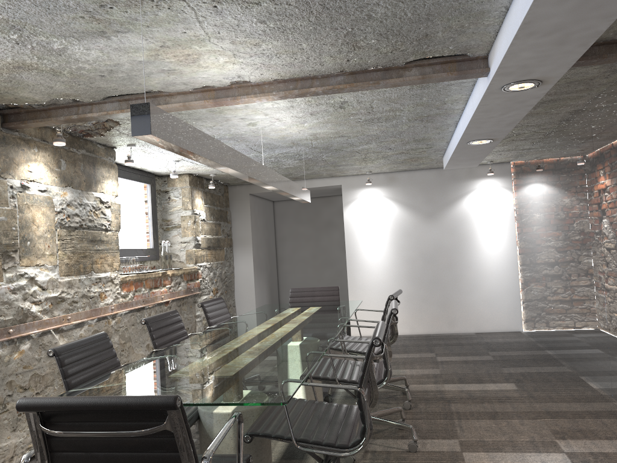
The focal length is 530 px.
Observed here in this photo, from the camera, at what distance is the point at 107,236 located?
4318 mm

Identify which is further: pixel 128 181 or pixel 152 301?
pixel 128 181

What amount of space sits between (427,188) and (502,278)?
1488 millimetres

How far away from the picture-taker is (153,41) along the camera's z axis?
2.35 meters

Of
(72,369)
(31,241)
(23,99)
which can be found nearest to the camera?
(72,369)

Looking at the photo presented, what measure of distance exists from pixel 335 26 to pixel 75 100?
1.75m

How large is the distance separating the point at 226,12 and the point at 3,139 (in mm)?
1946

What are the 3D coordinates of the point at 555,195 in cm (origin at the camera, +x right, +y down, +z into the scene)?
(227, -33, 491)

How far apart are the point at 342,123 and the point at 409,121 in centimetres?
54

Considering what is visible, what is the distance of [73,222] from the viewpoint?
3.86 meters

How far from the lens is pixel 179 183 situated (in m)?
6.14

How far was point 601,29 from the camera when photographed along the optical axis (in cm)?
215

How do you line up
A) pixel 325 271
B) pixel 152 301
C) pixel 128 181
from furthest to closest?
pixel 325 271 → pixel 128 181 → pixel 152 301

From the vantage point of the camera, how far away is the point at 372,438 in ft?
10.9

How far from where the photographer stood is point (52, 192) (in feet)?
12.1

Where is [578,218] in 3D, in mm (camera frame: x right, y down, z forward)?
(2178, -104, 4307)

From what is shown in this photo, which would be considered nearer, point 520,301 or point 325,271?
point 520,301

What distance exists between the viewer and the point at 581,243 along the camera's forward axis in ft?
14.1

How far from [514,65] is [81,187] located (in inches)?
122

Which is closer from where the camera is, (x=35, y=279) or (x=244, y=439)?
(x=244, y=439)

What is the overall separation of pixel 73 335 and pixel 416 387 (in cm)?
270

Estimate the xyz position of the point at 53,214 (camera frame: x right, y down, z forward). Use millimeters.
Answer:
(-1753, -114, 3680)

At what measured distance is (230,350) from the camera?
2.73m
